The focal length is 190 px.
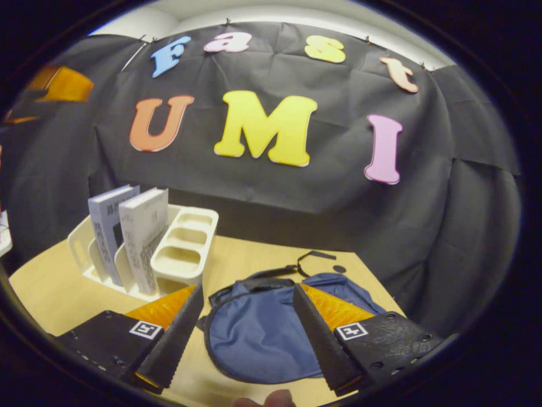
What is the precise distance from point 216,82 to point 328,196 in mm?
698

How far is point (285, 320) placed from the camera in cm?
31.5

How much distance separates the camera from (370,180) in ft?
2.147

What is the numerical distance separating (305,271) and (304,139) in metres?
0.526

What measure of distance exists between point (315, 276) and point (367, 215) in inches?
14.57

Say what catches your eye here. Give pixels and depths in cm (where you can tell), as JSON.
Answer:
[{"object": "table", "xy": [52, 294]}, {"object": "strap", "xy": [295, 265], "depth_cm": 59.8}]

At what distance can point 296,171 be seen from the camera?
0.669m

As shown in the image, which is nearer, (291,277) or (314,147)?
(291,277)

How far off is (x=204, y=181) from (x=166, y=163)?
0.642ft

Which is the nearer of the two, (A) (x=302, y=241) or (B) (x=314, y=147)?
(B) (x=314, y=147)

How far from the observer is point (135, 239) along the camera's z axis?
0.265 meters

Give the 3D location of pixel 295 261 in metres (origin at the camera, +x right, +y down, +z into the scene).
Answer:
(0.095, 0.236, 0.649)

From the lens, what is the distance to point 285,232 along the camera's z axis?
72.9 centimetres

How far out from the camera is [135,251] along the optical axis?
271 mm

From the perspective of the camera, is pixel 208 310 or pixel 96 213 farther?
pixel 208 310

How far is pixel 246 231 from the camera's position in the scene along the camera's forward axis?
0.736 metres

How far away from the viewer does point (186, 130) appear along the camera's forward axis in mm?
650

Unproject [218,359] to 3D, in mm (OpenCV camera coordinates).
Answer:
(-78, 303, 198)
